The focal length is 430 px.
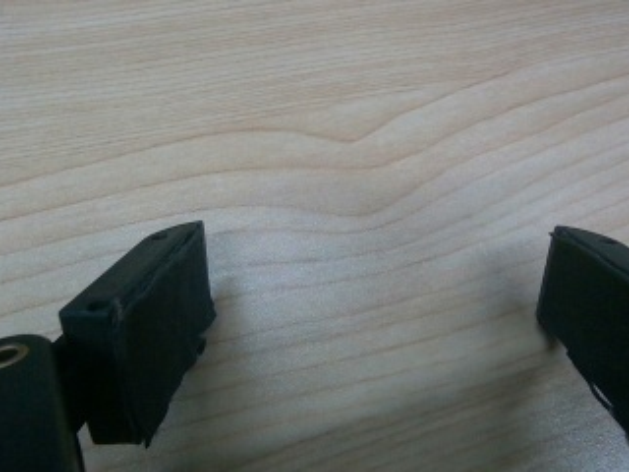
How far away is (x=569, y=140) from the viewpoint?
0.117 m

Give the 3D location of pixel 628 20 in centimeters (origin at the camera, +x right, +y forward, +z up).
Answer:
(10.6, 13.8, 7.3)

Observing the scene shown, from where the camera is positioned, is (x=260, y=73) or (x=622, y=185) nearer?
(x=622, y=185)

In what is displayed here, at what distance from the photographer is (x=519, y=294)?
0.337 feet

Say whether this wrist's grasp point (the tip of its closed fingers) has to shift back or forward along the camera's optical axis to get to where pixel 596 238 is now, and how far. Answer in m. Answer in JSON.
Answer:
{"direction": "back", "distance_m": 0.038}

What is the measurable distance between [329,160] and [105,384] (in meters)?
0.078

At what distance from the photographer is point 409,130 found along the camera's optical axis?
12.1cm

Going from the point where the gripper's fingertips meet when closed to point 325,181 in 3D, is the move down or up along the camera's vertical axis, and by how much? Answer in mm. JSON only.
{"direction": "up", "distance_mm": 22}

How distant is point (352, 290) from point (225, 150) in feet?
0.175

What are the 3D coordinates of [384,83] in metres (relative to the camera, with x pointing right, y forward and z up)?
(0.022, 0.130, 0.047)

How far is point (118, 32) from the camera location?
14.6 cm

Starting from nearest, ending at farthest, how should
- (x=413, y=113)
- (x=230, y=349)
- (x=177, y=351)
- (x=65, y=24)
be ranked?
(x=177, y=351) < (x=230, y=349) < (x=413, y=113) < (x=65, y=24)

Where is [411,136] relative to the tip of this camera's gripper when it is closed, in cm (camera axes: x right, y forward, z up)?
(1.2, 0.8, 3.6)

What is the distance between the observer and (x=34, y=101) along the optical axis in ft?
0.441

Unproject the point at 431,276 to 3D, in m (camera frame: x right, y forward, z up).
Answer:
(0.030, 0.106, -0.010)

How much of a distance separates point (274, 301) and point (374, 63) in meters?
0.081

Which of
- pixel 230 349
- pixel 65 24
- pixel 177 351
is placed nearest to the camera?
pixel 177 351

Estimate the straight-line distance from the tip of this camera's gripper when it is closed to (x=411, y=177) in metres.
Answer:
0.026

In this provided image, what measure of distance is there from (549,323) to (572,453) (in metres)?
0.027

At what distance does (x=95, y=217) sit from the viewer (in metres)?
0.115

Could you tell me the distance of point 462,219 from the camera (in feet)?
0.368

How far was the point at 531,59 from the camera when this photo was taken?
0.432 ft

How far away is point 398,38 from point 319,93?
0.035m

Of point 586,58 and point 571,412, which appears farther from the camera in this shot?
point 586,58

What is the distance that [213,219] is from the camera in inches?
4.49

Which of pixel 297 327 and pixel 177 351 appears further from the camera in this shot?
pixel 297 327
